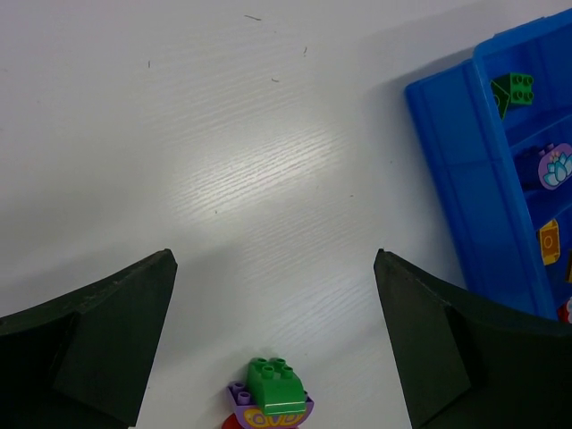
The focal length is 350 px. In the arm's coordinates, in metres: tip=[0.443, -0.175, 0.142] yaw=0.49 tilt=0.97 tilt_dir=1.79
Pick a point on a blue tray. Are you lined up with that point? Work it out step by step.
Blue tray: pixel (477, 152)
Where the gripper would land if lowered straight down: (218, 246)
Gap right in the image: about 0.205 m
Gap up in the image: about 0.076 m
Image right, in the arm's axes = (cos(yaw), sin(yaw)) = (cos(0.49), sin(0.49)) = (0.882, 0.471)
Image up, in the arm's axes = (-sin(yaw), cos(yaw)) = (-0.471, 0.882)
Move = gap right * image right + gap up * image up = 0.205 * (0.882, 0.471) + 0.076 * (-0.471, 0.882) = (0.145, 0.164) m
Target = tip + move = (0.443, -0.175) + (0.145, 0.164) = (0.588, -0.011) m
Distance to move = sqrt(0.145^2 + 0.164^2) = 0.219 m
Lined up (within 0.02 m)? 0.219 >= 0.02, so no
